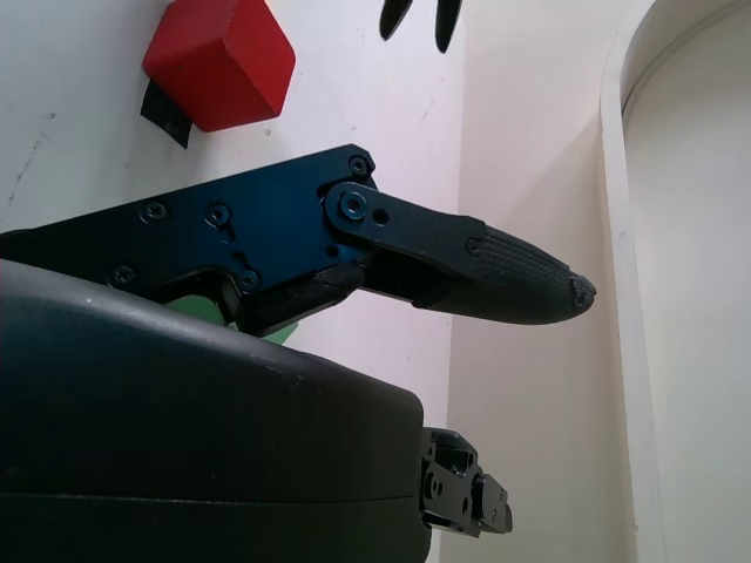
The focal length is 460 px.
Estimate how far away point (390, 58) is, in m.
0.535
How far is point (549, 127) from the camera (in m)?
0.911
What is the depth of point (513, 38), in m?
1.005
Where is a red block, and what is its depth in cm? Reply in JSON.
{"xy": [220, 55], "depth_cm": 20.1}
